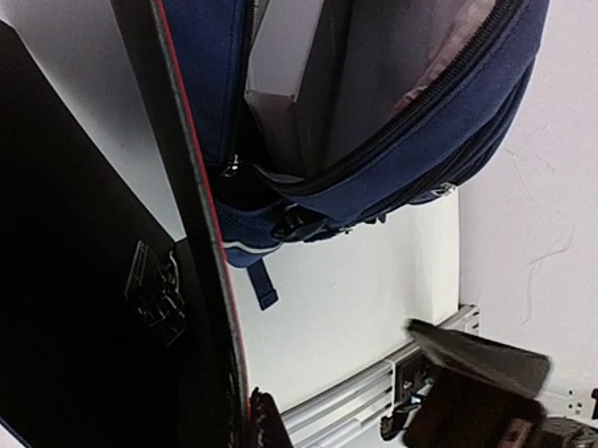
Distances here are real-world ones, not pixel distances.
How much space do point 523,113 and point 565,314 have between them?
375mm

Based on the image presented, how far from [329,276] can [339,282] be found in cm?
2.2

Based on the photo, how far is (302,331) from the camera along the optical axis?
0.55 metres

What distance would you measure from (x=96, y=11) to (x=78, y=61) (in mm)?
53

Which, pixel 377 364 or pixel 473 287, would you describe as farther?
pixel 473 287

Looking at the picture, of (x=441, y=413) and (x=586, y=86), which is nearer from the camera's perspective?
(x=441, y=413)

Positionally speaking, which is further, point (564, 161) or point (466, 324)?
point (466, 324)

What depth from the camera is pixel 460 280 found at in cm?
87.5

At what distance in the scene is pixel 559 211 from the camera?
72.2 cm

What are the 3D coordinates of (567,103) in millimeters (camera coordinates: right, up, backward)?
(479, 198, -679)

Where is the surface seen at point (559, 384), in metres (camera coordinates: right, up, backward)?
(0.509, -0.317, -0.743)

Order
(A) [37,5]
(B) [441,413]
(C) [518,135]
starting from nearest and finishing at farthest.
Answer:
(B) [441,413]
(A) [37,5]
(C) [518,135]

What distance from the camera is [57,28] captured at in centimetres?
32.3

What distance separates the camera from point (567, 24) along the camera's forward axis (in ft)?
2.12

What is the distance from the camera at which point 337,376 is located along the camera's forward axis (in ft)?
1.99

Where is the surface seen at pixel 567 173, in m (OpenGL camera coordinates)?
(0.479, 0.078, -0.701)

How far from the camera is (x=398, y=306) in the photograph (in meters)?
0.70

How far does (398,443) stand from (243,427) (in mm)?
770

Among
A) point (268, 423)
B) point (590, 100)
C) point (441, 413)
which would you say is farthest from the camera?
point (590, 100)

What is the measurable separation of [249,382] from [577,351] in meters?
0.62

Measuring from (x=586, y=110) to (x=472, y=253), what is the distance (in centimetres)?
35.4

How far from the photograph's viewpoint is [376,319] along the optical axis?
2.166 feet

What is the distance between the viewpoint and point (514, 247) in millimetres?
792
